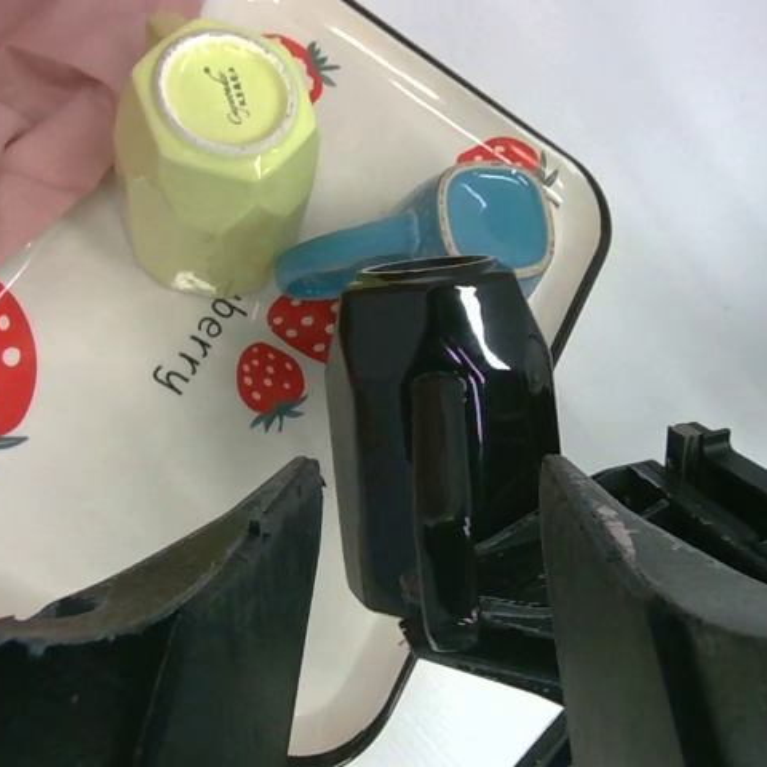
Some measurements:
To come in line with the stationary gripper, must the strawberry tray at <47, 424> move to the left? Reply YES or NO. NO
Does the blue mug at <475, 214> lie within 6.5 centimetres of the gripper's fingertips in a direct line? Reply YES or NO. NO
From the camera's view, to reach the blue mug at <475, 214>, which way must the yellow-green mug at <216, 131> travel horizontally? right
Relative to the blue mug at <475, 214>, is the strawberry tray at <47, 424> up or down in the image? down
The yellow-green mug at <216, 131> stays where it is. Does the strawberry tray at <47, 424> need to move up or down in the image to get there? up
Does pushing the gripper 13 centimetres ahead make its fingertips overshoot the strawberry tray at <47, 424>? Reply YES or NO. YES
